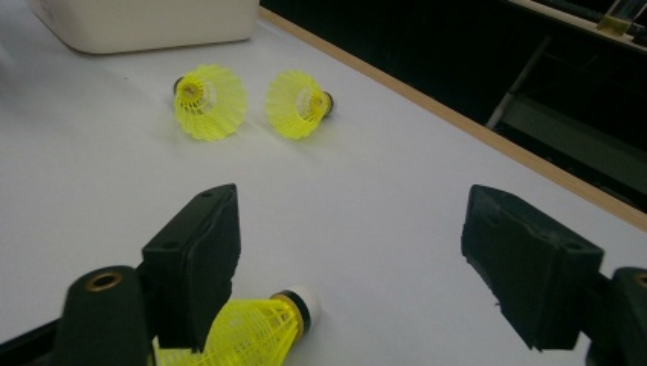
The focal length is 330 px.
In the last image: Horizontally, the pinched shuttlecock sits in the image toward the left.
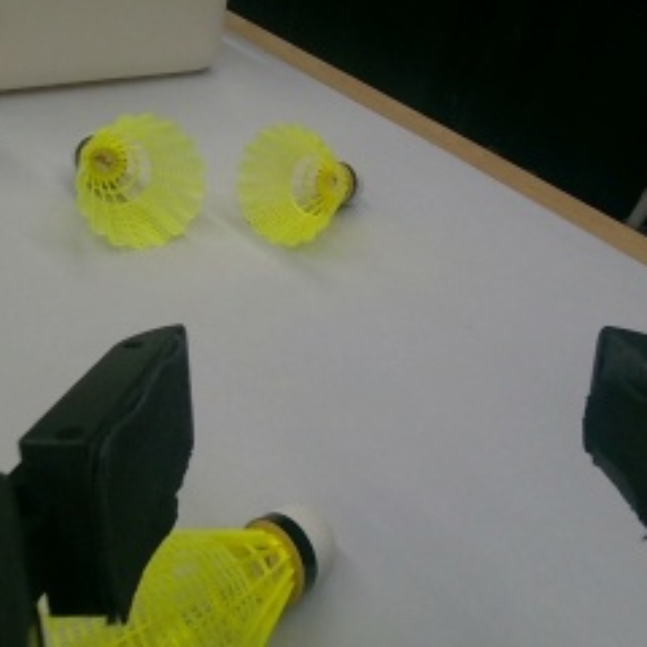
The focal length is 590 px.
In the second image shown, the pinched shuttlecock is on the left.
